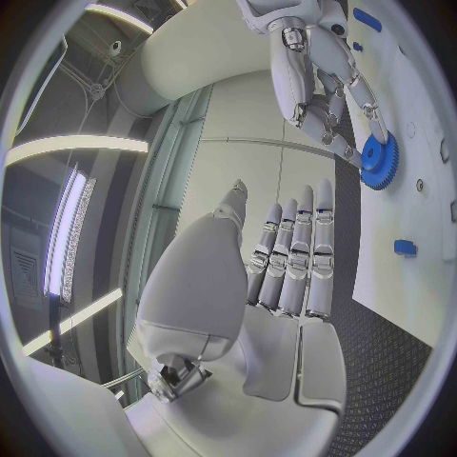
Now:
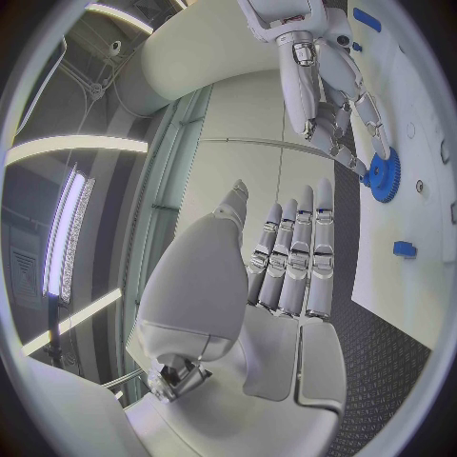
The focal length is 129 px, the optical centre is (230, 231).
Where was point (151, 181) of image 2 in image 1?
[152, 181]
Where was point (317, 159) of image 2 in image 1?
[317, 159]
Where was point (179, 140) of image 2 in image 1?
[180, 140]
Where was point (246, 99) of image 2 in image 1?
[246, 99]
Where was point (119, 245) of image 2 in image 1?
[120, 244]
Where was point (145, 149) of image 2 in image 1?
[146, 150]
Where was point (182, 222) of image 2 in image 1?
[182, 221]
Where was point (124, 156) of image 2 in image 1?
[124, 156]
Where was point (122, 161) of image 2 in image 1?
[122, 161]
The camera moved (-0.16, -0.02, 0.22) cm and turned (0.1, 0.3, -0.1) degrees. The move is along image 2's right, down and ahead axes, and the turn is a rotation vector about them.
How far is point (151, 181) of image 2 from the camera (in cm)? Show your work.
In image 1: (152, 181)
Lens distortion: too large to triangulate
Depth ≈ 156.1 cm
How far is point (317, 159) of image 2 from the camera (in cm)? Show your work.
In image 1: (317, 159)
Lens distortion: too large to triangulate
Depth ≈ 75.8 cm
